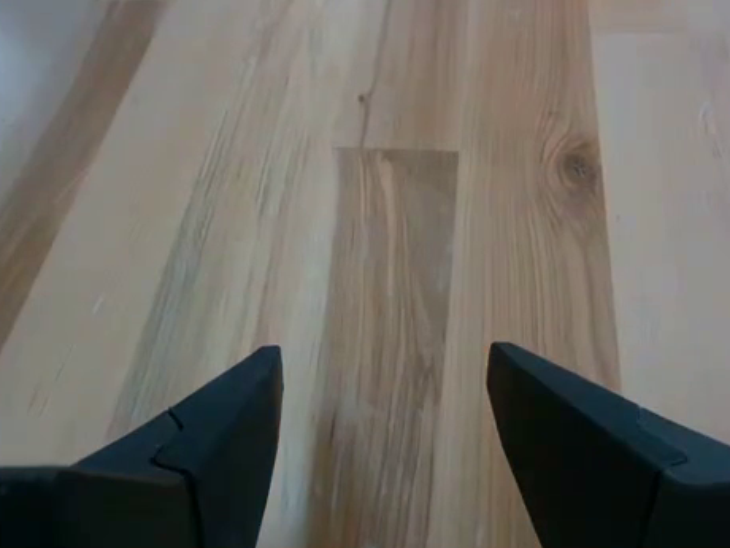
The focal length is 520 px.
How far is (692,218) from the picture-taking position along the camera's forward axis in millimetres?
151

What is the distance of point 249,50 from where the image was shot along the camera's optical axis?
0.205 meters

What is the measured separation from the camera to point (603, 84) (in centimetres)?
17.9

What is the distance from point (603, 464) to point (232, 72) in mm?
187

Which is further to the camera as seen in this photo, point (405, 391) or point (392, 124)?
point (392, 124)

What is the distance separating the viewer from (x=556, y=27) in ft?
0.640

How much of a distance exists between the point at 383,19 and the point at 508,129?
0.075m

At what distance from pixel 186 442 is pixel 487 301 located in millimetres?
99

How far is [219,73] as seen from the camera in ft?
0.655

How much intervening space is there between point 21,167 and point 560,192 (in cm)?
19.0

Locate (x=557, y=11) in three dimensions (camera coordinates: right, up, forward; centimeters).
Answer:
(7.3, 10.0, 20.0)

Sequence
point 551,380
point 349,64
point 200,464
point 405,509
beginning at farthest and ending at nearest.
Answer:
point 349,64 → point 405,509 → point 551,380 → point 200,464

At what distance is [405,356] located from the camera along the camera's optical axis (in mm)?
138

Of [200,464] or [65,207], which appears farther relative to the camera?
[65,207]

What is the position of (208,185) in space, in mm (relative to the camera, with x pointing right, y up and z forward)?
(-53, 30, 172)

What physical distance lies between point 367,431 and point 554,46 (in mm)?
153

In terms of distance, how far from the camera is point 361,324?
143 millimetres

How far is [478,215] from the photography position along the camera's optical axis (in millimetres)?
158

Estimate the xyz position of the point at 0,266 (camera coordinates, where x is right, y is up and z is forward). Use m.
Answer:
(-0.121, 0.003, 0.163)

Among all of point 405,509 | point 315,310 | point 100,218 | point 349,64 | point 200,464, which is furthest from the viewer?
point 349,64

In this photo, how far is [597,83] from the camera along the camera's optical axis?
180 millimetres

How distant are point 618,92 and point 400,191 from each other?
0.083 meters
